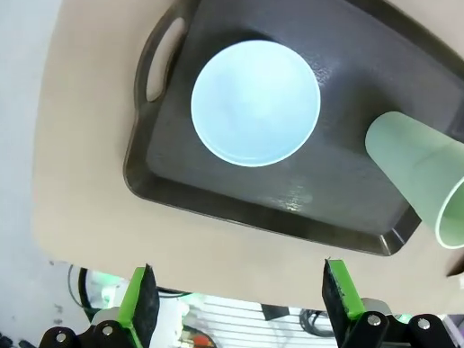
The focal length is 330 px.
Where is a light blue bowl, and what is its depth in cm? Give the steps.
Position in the image: (256, 91)
Endpoints: (191, 103), (319, 103)
Size in pixels = 319 − 191 = 128 px
Actual size ≈ 11.4 cm
Depth = focal length × actual size ÷ size in pixels = 330 × 11.4 ÷ 128 = 29.4 cm
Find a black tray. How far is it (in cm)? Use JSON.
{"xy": [376, 62], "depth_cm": 33.2}
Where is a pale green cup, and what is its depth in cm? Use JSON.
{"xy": [454, 187], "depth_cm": 22.4}
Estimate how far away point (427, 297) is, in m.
0.590
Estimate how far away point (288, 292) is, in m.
0.489
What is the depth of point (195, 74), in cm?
30.7
